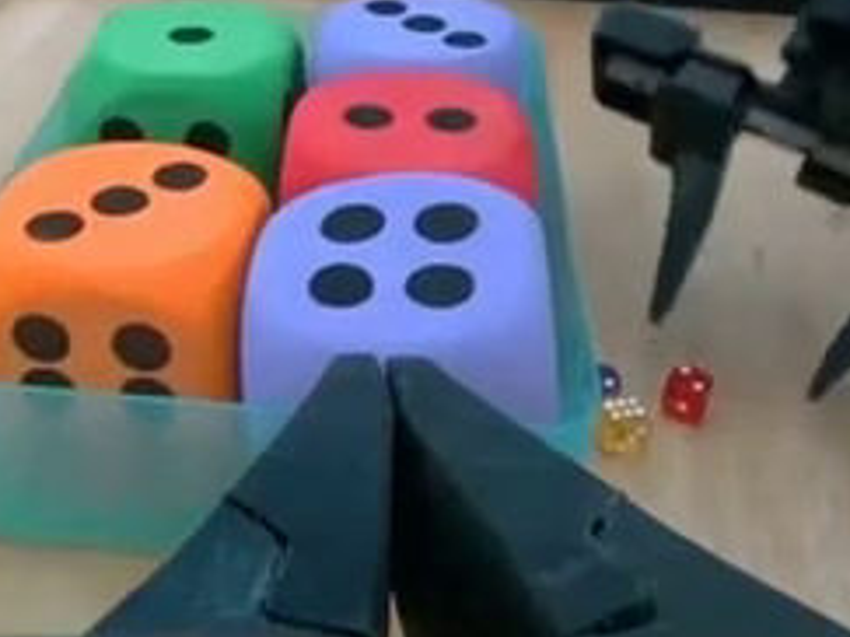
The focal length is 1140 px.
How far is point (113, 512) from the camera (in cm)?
31.3
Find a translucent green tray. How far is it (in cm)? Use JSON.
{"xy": [92, 467], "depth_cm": 30.2}
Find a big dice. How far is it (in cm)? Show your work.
Pixel: (400, 257)
Endpoints: (246, 299), (550, 299)
Size in the image = 550 − 246 = 304 px
Real size ≈ 7.7 cm
Depth = focal length × real size ÷ size in the image = 1140 × 7.7 ÷ 304 = 28.9 cm
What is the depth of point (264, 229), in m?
0.32
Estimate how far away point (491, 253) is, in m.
0.30
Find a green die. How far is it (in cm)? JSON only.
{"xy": [190, 68], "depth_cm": 41.3}
